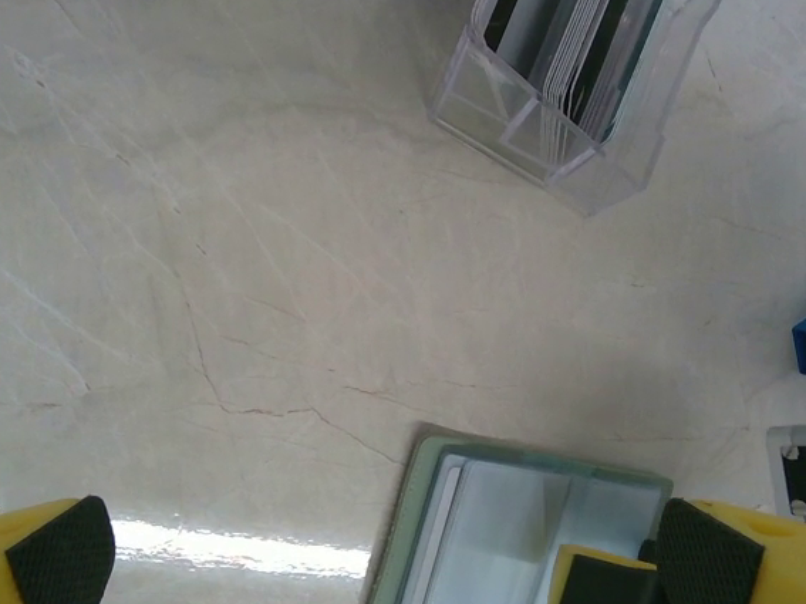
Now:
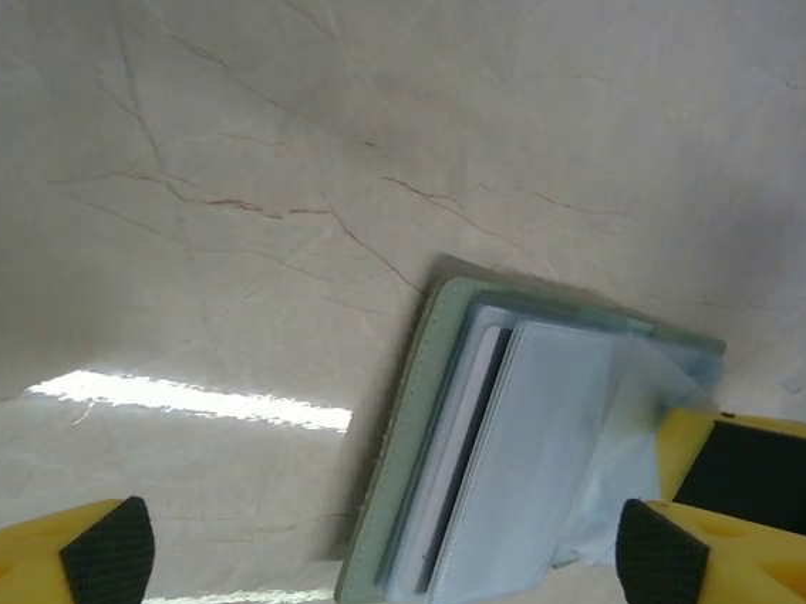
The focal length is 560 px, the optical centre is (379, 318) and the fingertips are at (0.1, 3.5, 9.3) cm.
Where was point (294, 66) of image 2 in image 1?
[284, 338]
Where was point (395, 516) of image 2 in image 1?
[395, 596]
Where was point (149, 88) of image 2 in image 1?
[210, 360]
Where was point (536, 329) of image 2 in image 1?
[481, 466]
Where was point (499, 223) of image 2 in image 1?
[425, 403]
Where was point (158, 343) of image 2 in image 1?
[216, 492]
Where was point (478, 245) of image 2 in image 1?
[411, 417]
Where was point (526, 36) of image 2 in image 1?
[420, 297]
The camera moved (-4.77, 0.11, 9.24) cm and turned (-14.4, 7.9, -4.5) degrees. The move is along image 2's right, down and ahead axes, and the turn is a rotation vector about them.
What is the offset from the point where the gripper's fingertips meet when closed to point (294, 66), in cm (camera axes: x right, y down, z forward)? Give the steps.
Match in image 1: (284, 338)
Lens distortion: small
Corrected for the turn = (284, 338) rotated by (14.4, -7.9, 4.5) degrees = (203, 182)
Disparity in y = 182 - 66 = 116 px
Pixels from centre = 182 - 318 = -136 px
Depth = (focal length × move down - pixels from centre × move ahead) / disparity = (560 × 0.11 - (-136) × 9.24) / 116 = (61.6 - (-1256.64)) / 116 = 1318.24 / 116 = 11.4 cm
Right of the camera = (x - centre x) × depth / focal length = (294 - 379) × 11.4 / 560 = -1.7 cm
Down from the camera = (y - centre y) × depth / focal length = (66 - 318) × 11.4 / 560 = -5.1 cm
From the fingertips = (right, down, depth) - fingertips = (-1.7, -5.1, 11.4) - (0.1, 3.5, 9.3) = (-1.8, -8.6, 2.1) cm
Would closing now pinch that exact spot? no
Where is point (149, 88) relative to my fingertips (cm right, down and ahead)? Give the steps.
Match in image 1: (210, 360)
Lens distortion: small
Corrected for the turn = (210, 360) rotated by (14.4, -7.9, 4.5) degrees = (120, 199)
Disparity in y = 199 - 88 = 111 px
Pixels from centre = 199 - 318 = -119 px
Depth = (focal length × move down - pixels from centre × move ahead) / disparity = (560 × 0.11 - (-119) × 9.24) / 111 = (61.6 - (-1099.56)) / 111 = 1161.16 / 111 = 10.5 cm
Right of the camera = (x - centre x) × depth / focal length = (149 - 379) × 10.5 / 560 = -4.3 cm
Down from the camera = (y - centre y) × depth / focal length = (88 - 318) × 10.5 / 560 = -4.3 cm
From the fingertips = (right, down, depth) - fingertips = (-4.3, -4.3, 10.5) - (0.1, 3.5, 9.3) = (-4.4, -7.8, 1.2) cm
Would closing now pinch that exact spot? no
